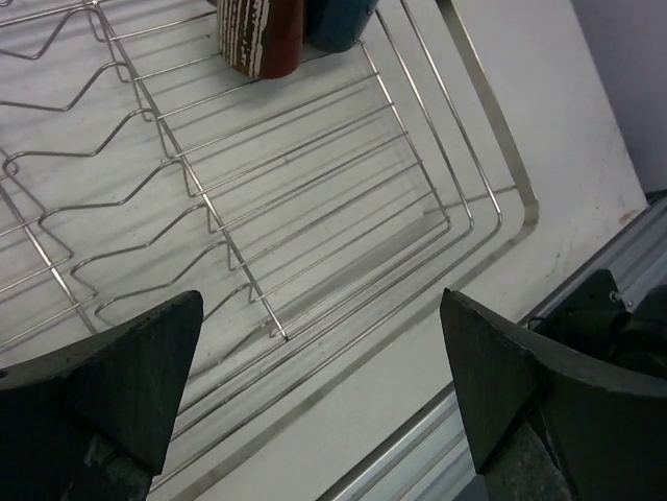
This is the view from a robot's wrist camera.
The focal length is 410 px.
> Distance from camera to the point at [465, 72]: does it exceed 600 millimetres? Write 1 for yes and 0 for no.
0
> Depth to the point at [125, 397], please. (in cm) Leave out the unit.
9.8
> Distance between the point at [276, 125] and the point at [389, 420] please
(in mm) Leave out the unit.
288
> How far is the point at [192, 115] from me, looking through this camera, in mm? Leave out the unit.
323
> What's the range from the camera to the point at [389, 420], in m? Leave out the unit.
0.382
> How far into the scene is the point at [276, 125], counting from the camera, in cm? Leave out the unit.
35.2
